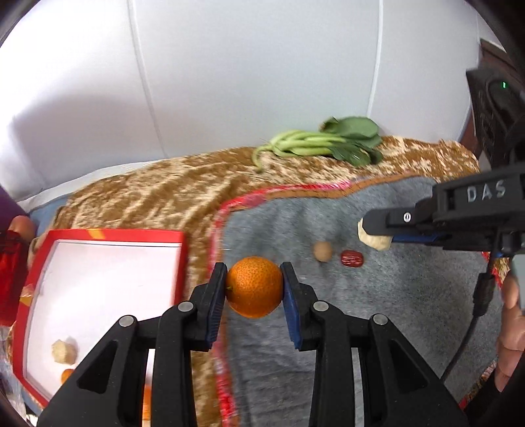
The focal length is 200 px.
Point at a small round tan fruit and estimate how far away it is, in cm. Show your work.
Pixel: (322, 251)
Edge pixels: (322, 241), (322, 262)
Size in pixels = 262 - 241 = 21 px
Actual size ~ 2.2 cm
Distance = focal length * actual size / size in pixels = 200 * 2.2 / 21 = 21.0 cm
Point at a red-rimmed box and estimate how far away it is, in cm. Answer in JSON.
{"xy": [115, 235], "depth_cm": 21.4}
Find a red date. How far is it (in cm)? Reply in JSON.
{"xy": [352, 258], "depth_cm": 19.6}
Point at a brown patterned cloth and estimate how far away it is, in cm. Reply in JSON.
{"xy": [157, 197], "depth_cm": 26.7}
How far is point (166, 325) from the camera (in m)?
0.06
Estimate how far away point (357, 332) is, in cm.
6.2
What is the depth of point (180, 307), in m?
0.08
